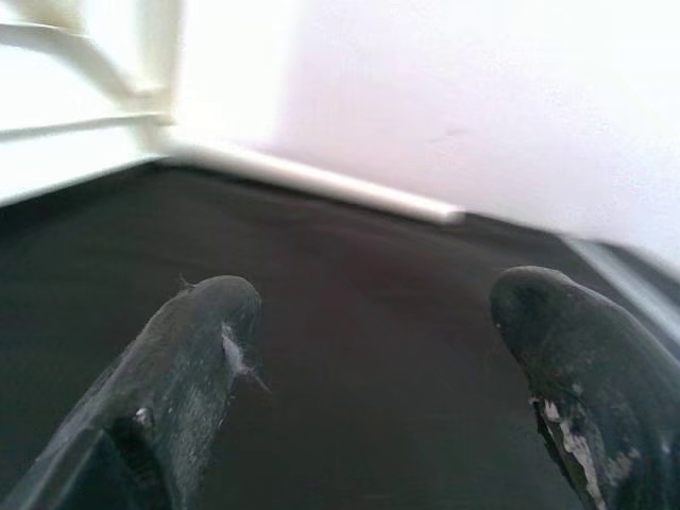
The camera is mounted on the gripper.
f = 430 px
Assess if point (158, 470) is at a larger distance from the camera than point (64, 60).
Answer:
no
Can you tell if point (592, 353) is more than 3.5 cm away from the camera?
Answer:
yes
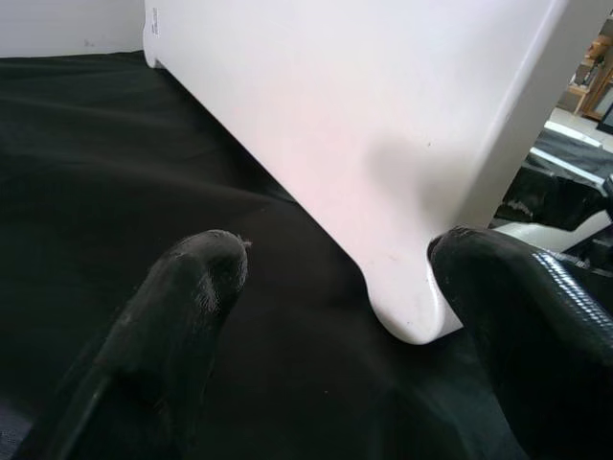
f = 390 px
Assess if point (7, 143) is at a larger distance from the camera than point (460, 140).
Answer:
yes
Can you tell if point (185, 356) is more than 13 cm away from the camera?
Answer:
no
